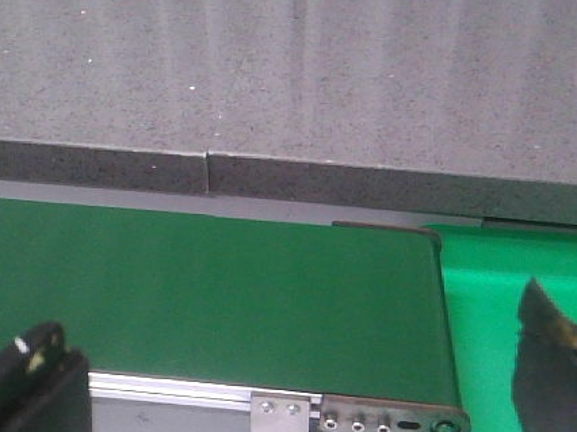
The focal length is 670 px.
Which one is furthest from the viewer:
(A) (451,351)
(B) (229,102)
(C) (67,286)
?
(B) (229,102)

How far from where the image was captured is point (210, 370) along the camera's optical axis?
387mm

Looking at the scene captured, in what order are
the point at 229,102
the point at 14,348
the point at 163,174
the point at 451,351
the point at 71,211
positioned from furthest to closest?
the point at 229,102, the point at 163,174, the point at 71,211, the point at 451,351, the point at 14,348

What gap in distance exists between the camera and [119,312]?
0.420m

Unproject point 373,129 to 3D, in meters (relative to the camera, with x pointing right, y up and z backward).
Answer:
(0.072, 0.073, -0.562)

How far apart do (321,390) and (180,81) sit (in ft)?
1.153

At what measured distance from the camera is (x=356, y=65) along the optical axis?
0.665 meters

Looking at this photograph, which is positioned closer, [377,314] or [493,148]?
[377,314]

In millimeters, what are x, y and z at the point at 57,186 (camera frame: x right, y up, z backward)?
(-191, 25, -552)

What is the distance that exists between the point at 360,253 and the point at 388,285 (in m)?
0.033

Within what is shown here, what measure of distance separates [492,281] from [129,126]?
0.326 meters

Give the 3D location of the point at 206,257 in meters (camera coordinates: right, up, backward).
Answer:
(-0.056, -0.029, -0.460)

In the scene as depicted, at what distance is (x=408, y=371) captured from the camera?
15.39 inches

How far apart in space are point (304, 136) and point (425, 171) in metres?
0.104

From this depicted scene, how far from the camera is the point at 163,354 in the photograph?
0.395 m

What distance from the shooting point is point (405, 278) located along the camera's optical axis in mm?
452

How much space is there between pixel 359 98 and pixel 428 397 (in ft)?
1.020

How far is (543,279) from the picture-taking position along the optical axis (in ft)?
1.816

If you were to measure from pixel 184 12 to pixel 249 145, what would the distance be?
31.0cm

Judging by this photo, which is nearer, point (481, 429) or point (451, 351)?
point (451, 351)

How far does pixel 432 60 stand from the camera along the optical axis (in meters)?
0.680

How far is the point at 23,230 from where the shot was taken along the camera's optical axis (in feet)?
1.558
